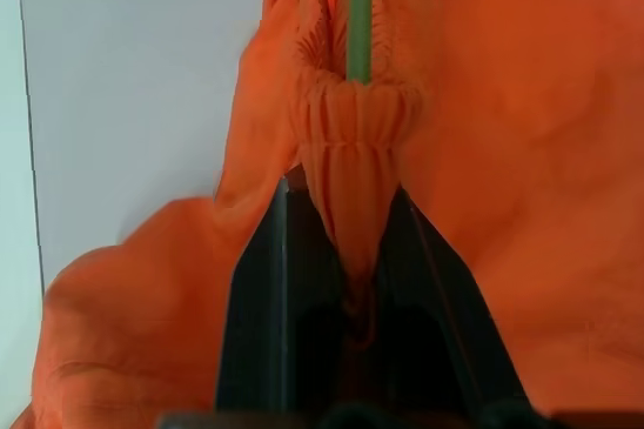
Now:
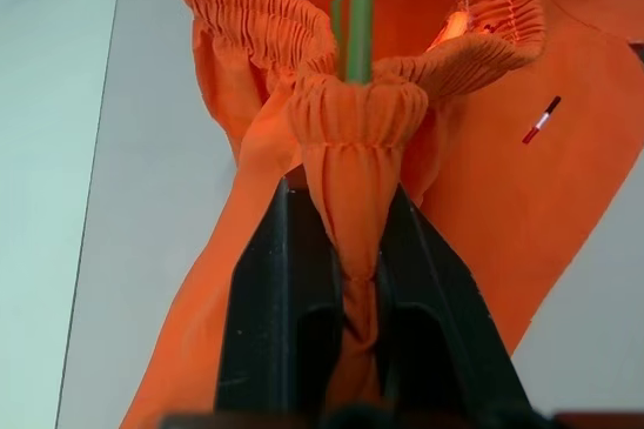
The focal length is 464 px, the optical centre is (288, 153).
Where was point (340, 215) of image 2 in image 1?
moved
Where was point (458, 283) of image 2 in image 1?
on the gripper
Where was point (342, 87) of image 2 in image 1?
moved
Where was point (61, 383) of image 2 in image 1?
[29, 192]
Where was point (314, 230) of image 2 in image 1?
on the gripper
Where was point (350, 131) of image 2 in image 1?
moved
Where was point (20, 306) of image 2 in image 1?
out of view
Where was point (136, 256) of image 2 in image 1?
[83, 63]
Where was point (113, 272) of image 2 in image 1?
[61, 81]
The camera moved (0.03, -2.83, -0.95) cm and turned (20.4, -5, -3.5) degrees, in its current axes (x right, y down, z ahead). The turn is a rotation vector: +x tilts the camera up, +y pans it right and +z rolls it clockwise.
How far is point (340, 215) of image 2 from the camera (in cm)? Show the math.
Match in image 1: it moved, so can't triangulate
Estimated depth ~ 6.6 cm
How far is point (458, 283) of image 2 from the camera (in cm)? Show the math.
Match in image 1: it moves with the camera, so can't triangulate
Estimated depth ~ 6.3 cm
